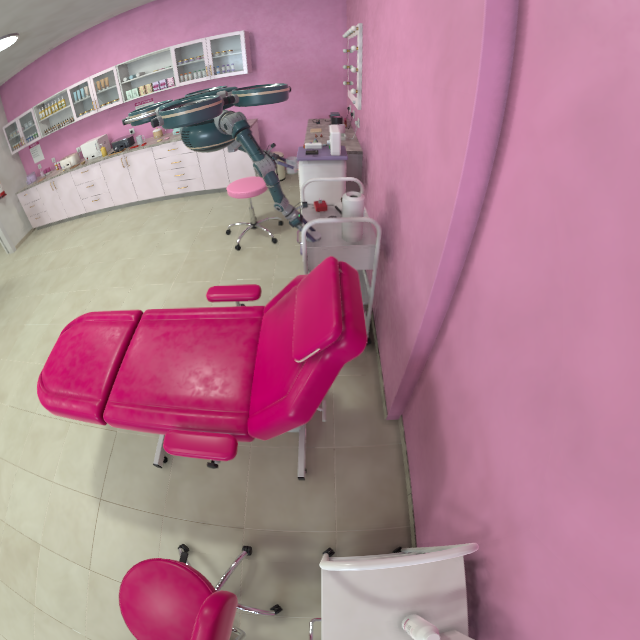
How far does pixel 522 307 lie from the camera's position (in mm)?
551

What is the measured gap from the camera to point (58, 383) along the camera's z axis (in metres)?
1.036

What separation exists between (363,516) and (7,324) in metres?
3.967

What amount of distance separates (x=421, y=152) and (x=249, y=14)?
3.500 metres

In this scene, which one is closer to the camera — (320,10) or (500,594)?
(500,594)

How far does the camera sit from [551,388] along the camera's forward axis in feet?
1.467

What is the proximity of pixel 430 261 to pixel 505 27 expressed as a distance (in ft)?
2.319

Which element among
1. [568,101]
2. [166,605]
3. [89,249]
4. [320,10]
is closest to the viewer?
[568,101]

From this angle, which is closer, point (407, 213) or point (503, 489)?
point (503, 489)

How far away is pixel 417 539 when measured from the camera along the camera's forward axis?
3.709 ft

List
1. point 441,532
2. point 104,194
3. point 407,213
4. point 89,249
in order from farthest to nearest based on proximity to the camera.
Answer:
point 104,194 → point 89,249 → point 407,213 → point 441,532

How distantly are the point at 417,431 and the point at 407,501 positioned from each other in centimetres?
40.7

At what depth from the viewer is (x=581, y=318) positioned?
37.3cm

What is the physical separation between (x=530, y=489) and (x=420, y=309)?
69.7cm

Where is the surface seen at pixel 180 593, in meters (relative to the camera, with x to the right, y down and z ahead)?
(-0.434, 0.851, 0.626)

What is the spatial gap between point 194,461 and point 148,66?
444.7cm

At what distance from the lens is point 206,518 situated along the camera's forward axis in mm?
1278

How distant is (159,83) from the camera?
2.677 meters

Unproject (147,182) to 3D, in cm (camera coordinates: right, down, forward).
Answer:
(-230.6, -183.8, 341.8)

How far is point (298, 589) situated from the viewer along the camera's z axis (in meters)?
1.050

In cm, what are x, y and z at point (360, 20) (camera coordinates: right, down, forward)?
(31.8, -234.8, 160.5)

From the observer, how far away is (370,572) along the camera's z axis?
22.89 inches

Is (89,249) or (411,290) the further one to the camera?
(89,249)
